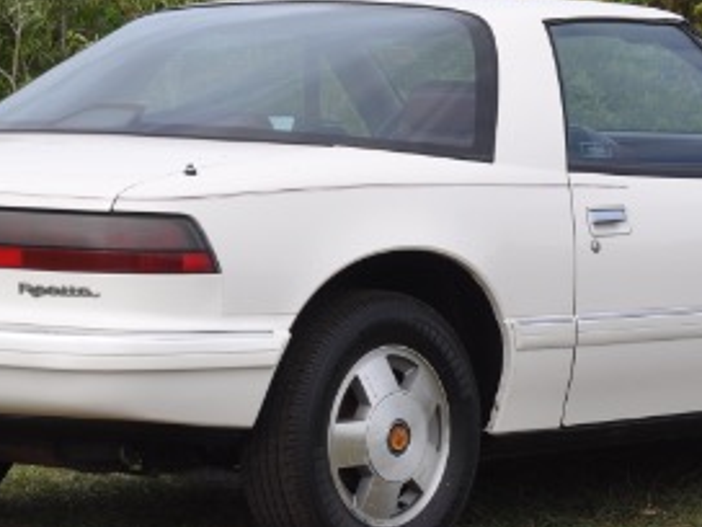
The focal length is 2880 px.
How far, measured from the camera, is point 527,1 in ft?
26.5

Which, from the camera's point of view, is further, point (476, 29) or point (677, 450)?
point (677, 450)

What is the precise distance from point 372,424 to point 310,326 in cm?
32

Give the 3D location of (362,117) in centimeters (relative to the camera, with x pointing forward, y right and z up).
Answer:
(741, 3, 38)

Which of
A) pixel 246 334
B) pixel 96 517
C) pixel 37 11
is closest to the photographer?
pixel 246 334

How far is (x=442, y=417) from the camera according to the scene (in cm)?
726

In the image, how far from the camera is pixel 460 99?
7.56m

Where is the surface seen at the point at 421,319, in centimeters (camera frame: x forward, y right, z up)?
(711, 18, -14)

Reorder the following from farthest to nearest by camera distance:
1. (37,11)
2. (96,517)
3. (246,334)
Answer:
(37,11), (96,517), (246,334)

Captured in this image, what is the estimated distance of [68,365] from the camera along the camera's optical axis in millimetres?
6502

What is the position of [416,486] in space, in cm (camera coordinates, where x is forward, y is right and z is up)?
(724, 17, -56)

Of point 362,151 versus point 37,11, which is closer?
point 362,151

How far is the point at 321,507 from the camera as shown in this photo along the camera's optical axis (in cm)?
692

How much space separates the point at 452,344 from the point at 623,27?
146cm

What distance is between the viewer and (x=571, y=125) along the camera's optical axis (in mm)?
7727

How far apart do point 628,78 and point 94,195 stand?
2.18 meters

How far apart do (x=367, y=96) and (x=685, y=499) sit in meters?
1.77

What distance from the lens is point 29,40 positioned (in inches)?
577

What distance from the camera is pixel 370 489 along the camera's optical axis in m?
7.11

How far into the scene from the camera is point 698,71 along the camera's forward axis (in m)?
8.40

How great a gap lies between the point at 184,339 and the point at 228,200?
35 centimetres

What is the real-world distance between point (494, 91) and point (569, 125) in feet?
0.85
